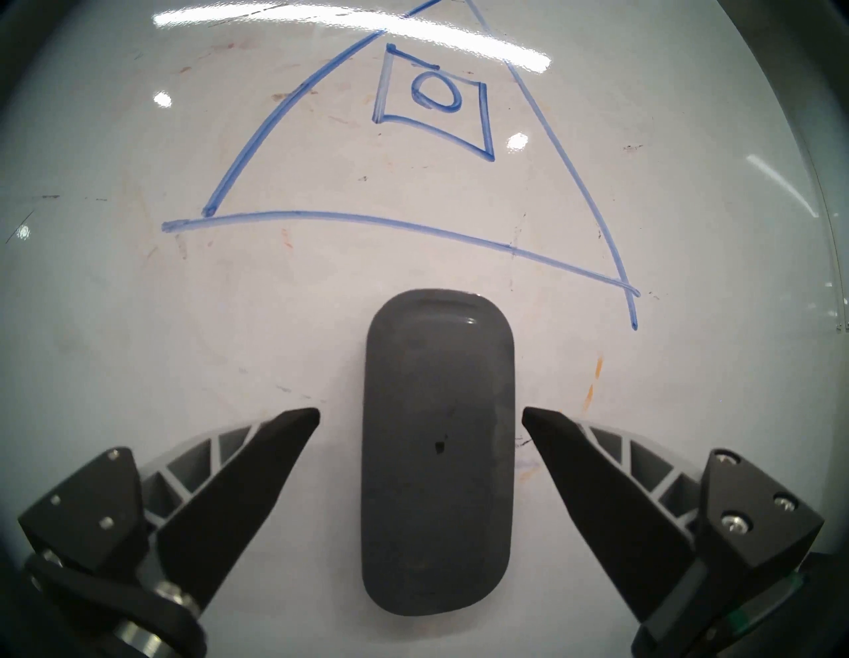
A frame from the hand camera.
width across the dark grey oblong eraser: 5.7 centimetres
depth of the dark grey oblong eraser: 11.4 centimetres
